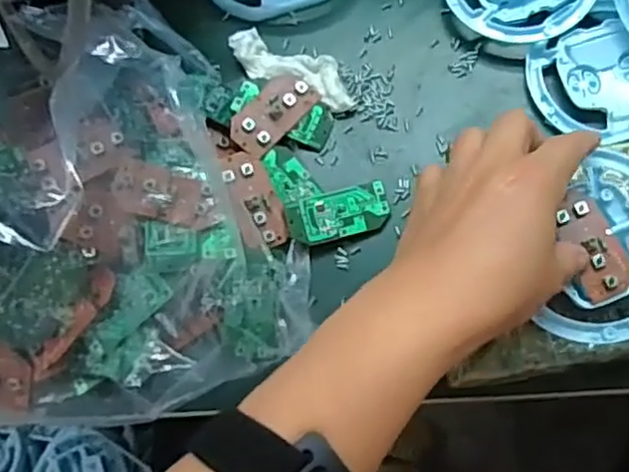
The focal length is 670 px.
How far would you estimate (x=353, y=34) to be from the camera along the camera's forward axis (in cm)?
45.1

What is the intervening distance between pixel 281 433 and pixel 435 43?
293 mm

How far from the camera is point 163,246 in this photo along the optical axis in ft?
1.273

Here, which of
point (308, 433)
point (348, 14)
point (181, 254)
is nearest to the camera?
point (308, 433)

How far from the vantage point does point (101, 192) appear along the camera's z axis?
388mm

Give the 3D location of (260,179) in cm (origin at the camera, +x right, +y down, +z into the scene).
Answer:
(-3.1, -3.4, 40.7)

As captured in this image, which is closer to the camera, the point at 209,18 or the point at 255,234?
the point at 255,234

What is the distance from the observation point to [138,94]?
0.405 m

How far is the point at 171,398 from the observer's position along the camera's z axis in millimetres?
371

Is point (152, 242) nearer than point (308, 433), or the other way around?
point (308, 433)

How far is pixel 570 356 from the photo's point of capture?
0.343 m

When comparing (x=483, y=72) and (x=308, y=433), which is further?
(x=483, y=72)

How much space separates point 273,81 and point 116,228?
0.130 metres

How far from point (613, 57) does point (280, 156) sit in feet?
0.734

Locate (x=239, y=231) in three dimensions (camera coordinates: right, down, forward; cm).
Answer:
(-4.1, -0.3, 39.6)

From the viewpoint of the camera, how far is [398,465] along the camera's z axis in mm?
1027

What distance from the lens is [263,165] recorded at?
411 mm

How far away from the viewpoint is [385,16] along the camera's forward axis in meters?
0.452

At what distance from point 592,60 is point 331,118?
0.173 m

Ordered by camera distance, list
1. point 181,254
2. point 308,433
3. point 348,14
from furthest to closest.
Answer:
point 348,14 > point 181,254 > point 308,433

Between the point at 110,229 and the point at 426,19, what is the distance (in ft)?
0.789

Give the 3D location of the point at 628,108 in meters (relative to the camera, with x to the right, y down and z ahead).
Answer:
(0.199, -0.081, 0.395)

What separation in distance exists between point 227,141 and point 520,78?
0.626 feet
